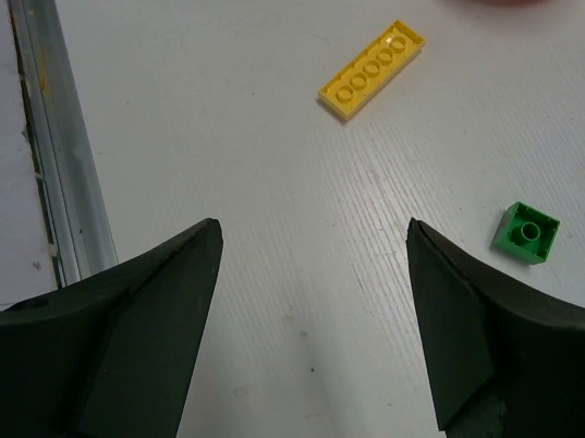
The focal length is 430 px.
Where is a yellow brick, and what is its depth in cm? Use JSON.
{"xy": [373, 68], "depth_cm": 34.8}
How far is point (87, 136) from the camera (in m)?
0.338
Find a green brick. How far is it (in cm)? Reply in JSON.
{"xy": [525, 233], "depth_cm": 30.4}
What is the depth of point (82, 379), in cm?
6.8
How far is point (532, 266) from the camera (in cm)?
30.6
